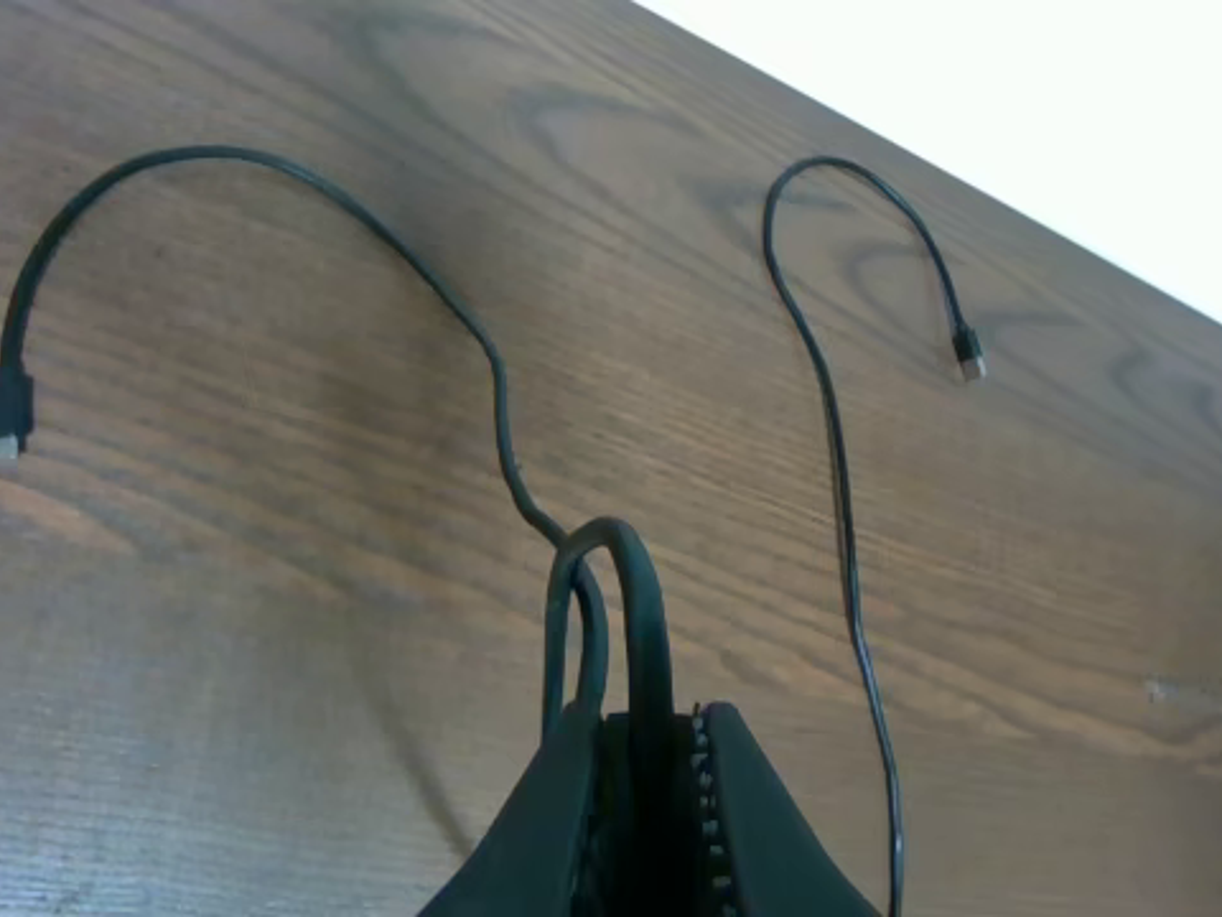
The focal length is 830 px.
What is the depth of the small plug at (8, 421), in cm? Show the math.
True size ≈ 3.2 cm
Opposite edges: (8, 368), (8, 459)
Size in the image = 459 - 368 = 91 px
Depth = focal length · true size / size in the image = 830 · 3.2 / 91 = 29.2 cm
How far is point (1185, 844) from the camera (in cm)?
49.6
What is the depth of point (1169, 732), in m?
0.514
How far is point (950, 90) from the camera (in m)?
0.491
